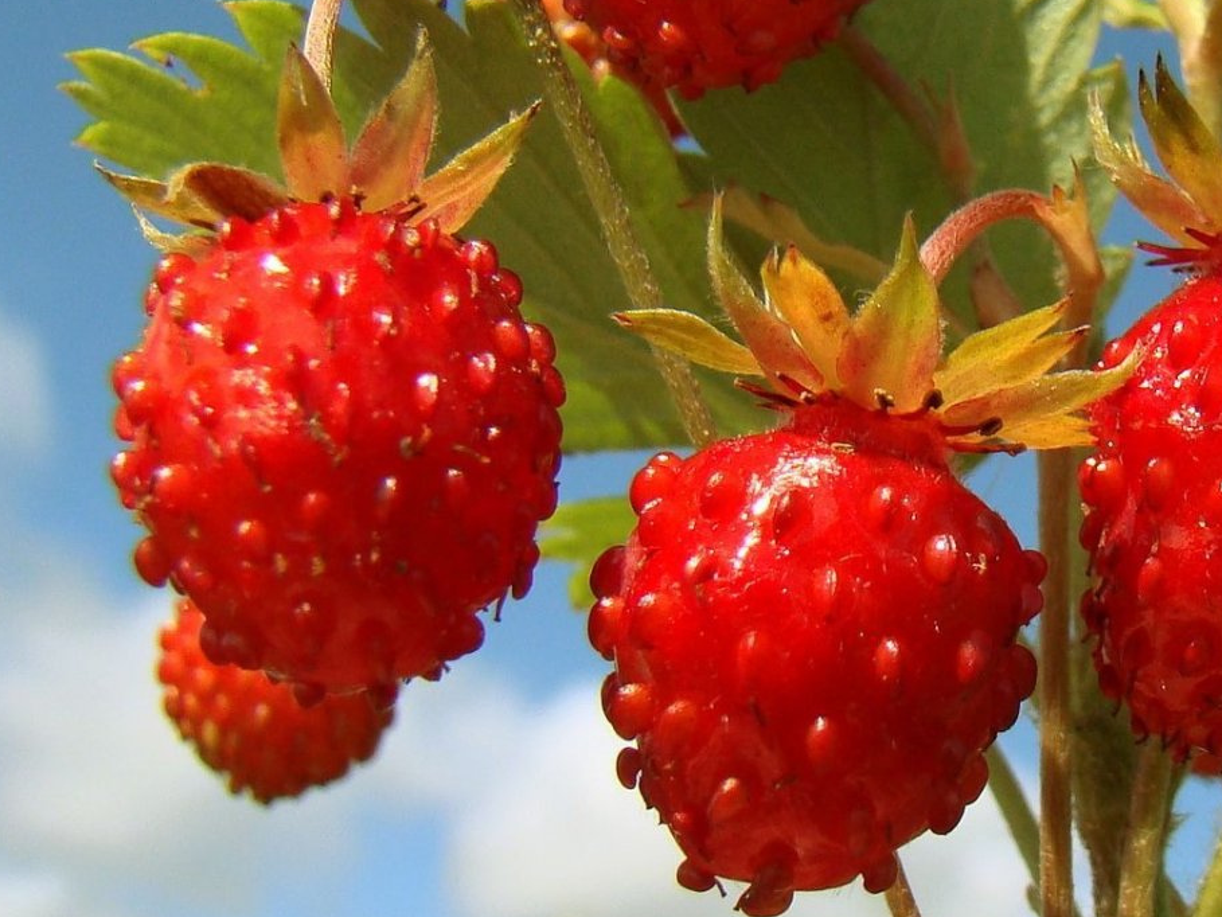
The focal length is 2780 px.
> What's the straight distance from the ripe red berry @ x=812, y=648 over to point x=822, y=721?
0.2 cm
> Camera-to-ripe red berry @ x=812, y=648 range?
7.5 cm
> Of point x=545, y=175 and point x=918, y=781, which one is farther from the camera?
Point x=545, y=175
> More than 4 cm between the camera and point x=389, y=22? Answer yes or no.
Yes
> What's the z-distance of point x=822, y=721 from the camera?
7.4 cm
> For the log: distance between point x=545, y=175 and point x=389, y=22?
0.8 cm
